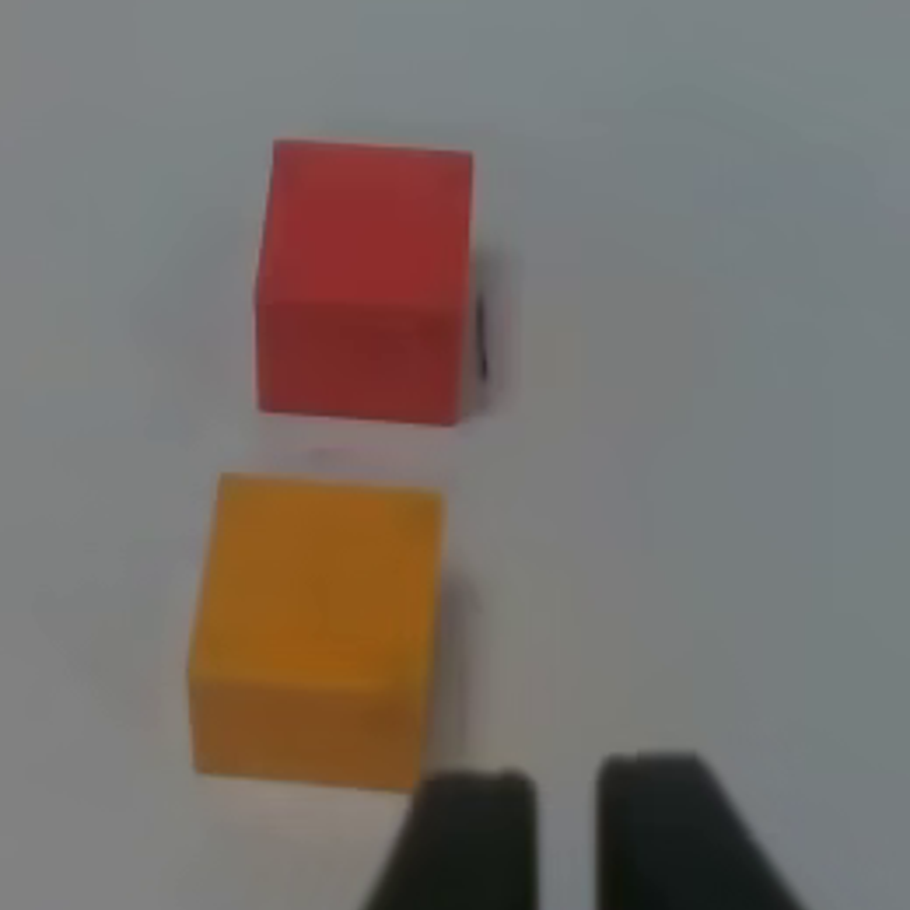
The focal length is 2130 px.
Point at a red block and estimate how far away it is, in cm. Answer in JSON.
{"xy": [369, 281], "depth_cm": 40.4}
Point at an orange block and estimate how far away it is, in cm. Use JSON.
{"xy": [309, 624], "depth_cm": 36.1}
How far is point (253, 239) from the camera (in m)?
0.464
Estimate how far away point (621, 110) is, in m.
0.496
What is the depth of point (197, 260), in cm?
45.9
